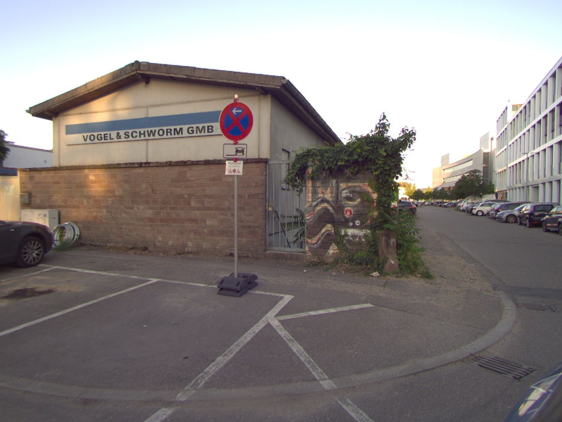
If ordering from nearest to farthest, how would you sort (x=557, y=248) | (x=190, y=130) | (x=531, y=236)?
(x=190, y=130) → (x=557, y=248) → (x=531, y=236)

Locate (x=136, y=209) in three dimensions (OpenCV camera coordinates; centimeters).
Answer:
(-381, -4, 928)

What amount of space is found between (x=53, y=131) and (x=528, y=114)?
57.1 meters

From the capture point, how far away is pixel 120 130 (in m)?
9.77

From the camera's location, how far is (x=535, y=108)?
45736 mm

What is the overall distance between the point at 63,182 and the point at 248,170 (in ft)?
19.1

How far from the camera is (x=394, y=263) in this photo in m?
6.96

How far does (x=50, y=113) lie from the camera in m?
10.5

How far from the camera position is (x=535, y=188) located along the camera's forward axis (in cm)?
4584

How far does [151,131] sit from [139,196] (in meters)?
1.71

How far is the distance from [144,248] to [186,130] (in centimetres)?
315

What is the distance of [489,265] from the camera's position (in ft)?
31.6

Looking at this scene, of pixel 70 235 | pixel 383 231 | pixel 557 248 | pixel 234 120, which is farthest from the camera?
pixel 557 248

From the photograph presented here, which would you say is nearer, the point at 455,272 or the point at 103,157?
the point at 455,272

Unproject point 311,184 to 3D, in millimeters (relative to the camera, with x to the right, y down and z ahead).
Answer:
(642, -559, 7891)

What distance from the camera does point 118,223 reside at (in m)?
9.49

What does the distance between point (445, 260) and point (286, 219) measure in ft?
13.4

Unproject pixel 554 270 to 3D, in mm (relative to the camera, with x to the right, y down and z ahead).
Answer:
(6296, 1324, 8919)

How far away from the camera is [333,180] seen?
306 inches

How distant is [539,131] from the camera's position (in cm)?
4327

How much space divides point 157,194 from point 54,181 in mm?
3708

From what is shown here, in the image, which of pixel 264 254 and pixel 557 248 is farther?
pixel 557 248

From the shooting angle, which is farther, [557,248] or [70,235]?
[557,248]
